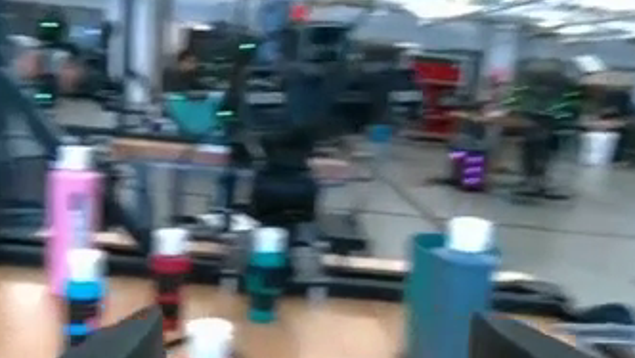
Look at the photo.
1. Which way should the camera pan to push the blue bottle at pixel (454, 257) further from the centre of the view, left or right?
left
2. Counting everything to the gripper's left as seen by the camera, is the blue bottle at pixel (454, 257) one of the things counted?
no
